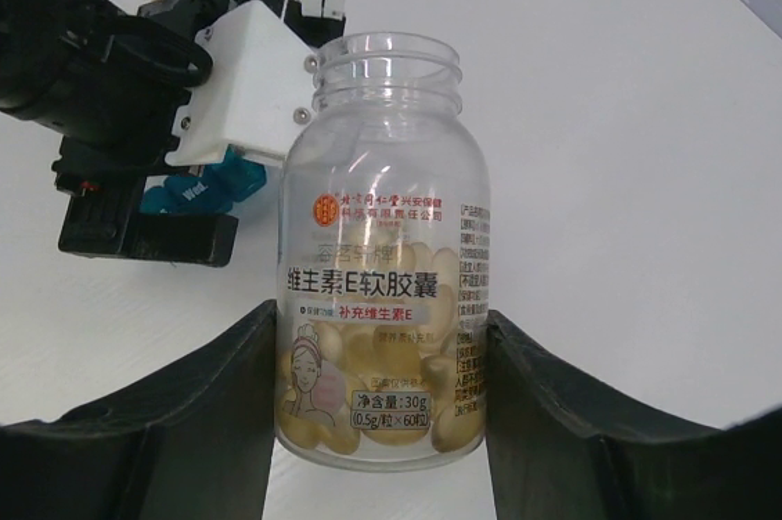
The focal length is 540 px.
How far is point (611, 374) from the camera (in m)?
0.36
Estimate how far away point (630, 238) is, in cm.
39.3
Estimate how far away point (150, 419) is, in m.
0.07
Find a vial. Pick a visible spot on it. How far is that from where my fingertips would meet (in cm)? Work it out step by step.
Where the fingertips would meet: pixel (380, 319), depth ≈ 14.9 cm
Vial: pixel (384, 246), depth ≈ 10.8 cm
Forward = object depth - fingertip depth = 10.8 - 14.9 = -4.1 cm
Right of the fingertips ≈ 0.1 cm
Down from the fingertips ≈ -1.9 cm
Total distance = √(forward² + right² + down²) = √((-4.1)² + 0.1² + (-1.9)²) = 4.5 cm
